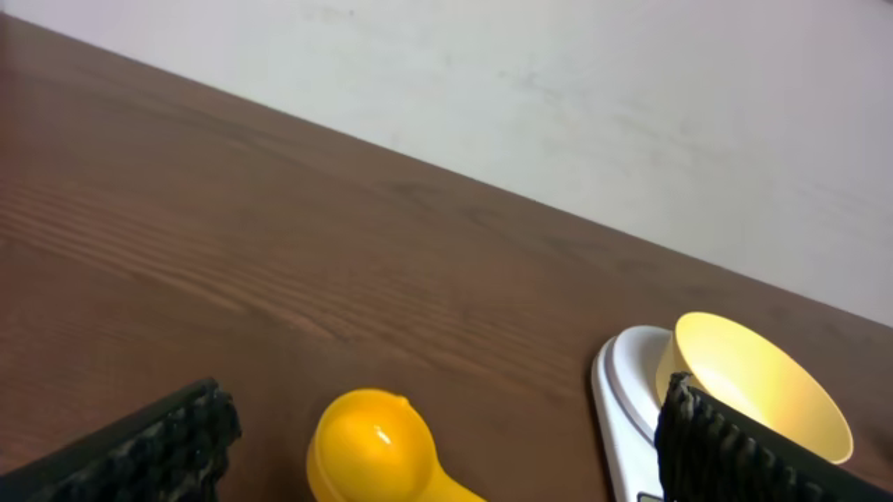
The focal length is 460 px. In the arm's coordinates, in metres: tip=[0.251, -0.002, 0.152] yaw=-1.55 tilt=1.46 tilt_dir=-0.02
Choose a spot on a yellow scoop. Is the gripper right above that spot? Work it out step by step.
Yellow scoop: pixel (384, 446)
Going straight down, the gripper lands: below the image
Offset right in the image ≈ 0.014 m
Offset up in the image ≈ 0.086 m
Image right, in the arm's axes = (cos(yaw), sin(yaw)) = (cos(-1.55), sin(-1.55)) = (0.021, -1.000)
Image up, in the arm's axes = (-sin(yaw), cos(yaw)) = (1.000, 0.021)
Move = offset right · image right + offset up · image up = 0.014 · (0.021, -1.000) + 0.086 · (1.000, 0.021) = (0.086, -0.012) m
Goal = tip + move = (0.251, -0.002) + (0.086, -0.012) = (0.337, -0.014) m
Length of the move = √(0.086² + (-0.012)²) = 0.087 m
Lined up (within 0.02 m)? 0.087 ≥ 0.02, so no
